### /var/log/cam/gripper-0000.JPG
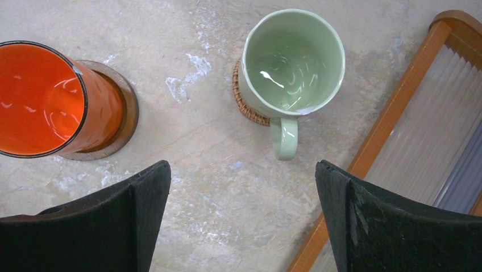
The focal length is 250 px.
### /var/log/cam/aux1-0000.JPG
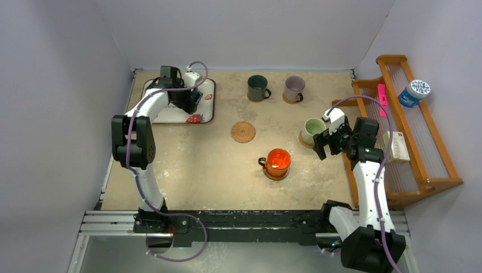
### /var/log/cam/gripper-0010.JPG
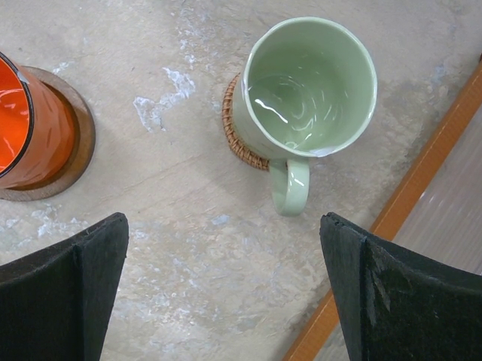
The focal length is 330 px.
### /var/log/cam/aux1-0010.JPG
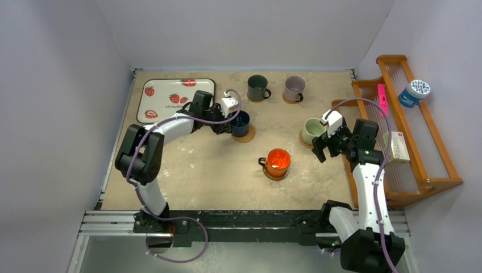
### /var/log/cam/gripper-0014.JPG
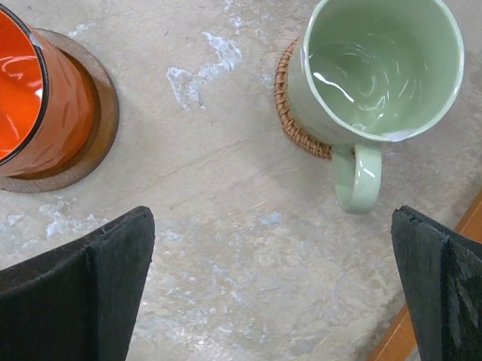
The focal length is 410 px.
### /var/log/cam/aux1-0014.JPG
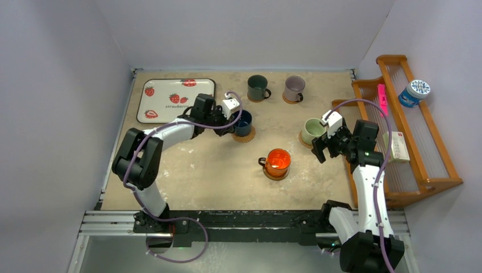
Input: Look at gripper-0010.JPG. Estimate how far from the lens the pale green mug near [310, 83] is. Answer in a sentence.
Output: Measured from the camera, the pale green mug near [310, 83] is 27.4 centimeters away.
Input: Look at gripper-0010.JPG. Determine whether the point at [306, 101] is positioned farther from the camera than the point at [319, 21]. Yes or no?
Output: Yes
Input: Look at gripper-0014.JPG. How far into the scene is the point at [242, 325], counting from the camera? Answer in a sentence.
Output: The range from the camera to the point at [242, 325] is 29.4 centimeters.
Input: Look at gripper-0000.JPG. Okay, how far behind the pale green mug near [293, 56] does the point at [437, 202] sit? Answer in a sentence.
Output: The additional distance from the camera to the point at [437, 202], beyond the pale green mug near [293, 56], is 5.2 centimeters.
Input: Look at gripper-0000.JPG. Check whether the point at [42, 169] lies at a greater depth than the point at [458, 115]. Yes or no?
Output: No
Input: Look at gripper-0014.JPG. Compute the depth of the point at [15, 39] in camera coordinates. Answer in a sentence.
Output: Looking through the camera, the point at [15, 39] is about 22.7 centimeters away.
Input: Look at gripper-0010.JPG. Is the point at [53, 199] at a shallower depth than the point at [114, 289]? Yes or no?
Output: No
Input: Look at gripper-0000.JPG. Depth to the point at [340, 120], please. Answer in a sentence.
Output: The distance between the lens and the point at [340, 120] is 30.6 centimeters.
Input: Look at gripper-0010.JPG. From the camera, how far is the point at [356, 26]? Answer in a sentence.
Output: From where the picture was taken, the point at [356, 26] is about 31.5 centimeters away.
